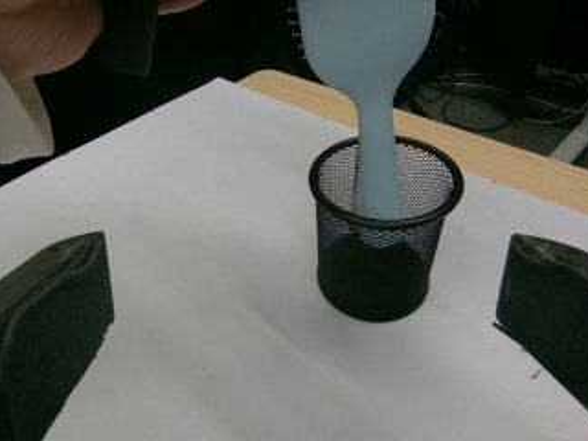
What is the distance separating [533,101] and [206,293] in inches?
69.91

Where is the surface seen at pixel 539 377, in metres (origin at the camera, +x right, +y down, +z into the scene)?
(0.149, 0.096, 0.253)

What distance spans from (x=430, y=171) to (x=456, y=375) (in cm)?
12.9

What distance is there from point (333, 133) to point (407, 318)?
245 millimetres

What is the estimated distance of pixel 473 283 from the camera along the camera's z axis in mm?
304

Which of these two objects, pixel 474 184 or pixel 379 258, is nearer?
pixel 379 258

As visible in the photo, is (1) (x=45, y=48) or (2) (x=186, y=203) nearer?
(1) (x=45, y=48)

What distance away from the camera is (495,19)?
153.5 cm

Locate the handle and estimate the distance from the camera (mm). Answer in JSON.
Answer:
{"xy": [379, 155], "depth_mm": 238}

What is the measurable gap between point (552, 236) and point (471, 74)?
1.731m

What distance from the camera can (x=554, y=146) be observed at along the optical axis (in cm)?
145.3

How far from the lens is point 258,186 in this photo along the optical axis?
1.311 ft

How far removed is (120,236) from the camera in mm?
359

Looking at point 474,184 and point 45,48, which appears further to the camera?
point 474,184

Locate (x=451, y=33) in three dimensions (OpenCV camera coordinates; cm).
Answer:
(67.9, -81.1, 177.2)

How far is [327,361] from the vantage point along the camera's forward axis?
0.265 metres

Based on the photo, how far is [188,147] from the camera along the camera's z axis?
1.501ft

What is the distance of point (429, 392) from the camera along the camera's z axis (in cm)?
24.8
